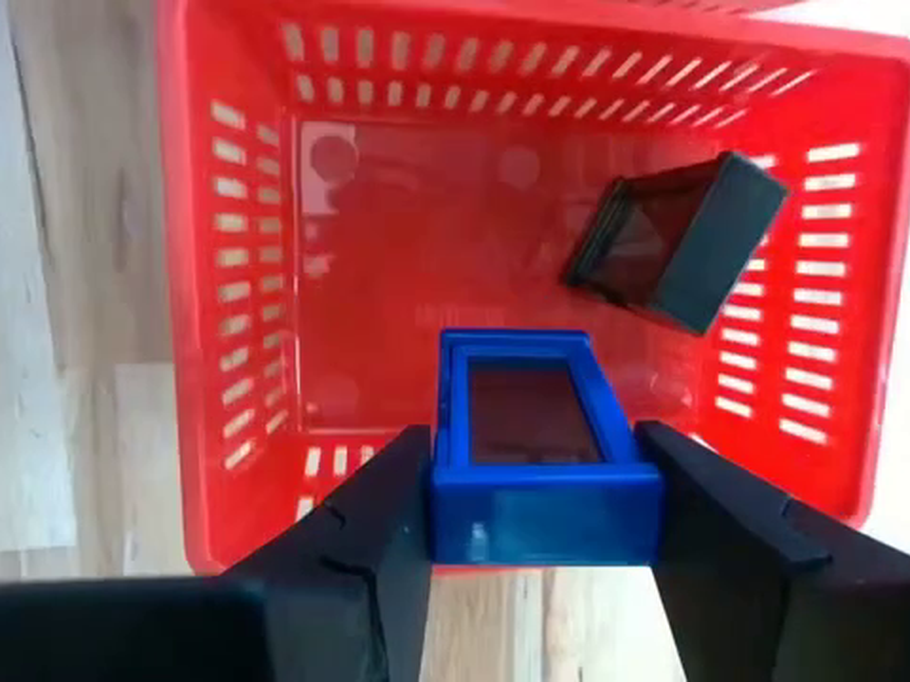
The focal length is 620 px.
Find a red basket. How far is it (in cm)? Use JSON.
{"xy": [402, 135], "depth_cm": 16.3}
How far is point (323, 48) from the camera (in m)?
0.124
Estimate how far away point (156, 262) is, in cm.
15.9
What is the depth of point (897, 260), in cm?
13.7
